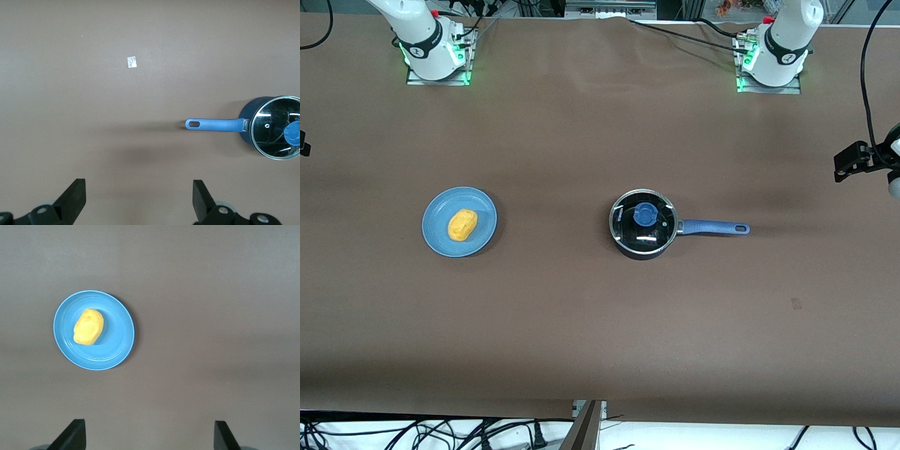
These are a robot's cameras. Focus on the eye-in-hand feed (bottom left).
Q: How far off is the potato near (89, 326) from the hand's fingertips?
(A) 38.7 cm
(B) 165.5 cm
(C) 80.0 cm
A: (A) 38.7 cm
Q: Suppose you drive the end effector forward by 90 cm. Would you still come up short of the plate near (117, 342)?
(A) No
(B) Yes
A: (A) No
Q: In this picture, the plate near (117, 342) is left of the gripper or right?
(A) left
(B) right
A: (A) left
